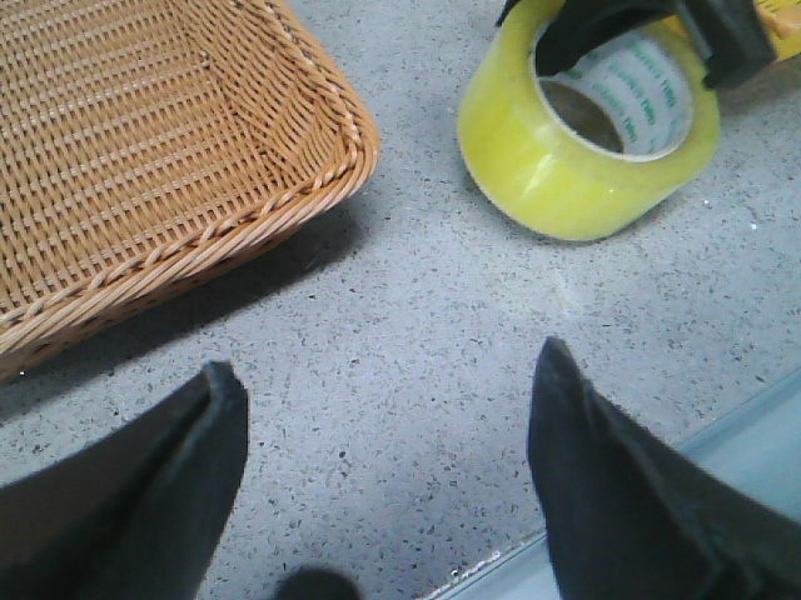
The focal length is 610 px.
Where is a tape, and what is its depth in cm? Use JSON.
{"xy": [571, 188], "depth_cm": 26.1}
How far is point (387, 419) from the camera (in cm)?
26.4
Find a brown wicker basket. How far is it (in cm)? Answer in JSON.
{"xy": [179, 131], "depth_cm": 33.7}
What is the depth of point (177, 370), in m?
0.278
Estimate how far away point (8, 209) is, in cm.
31.1
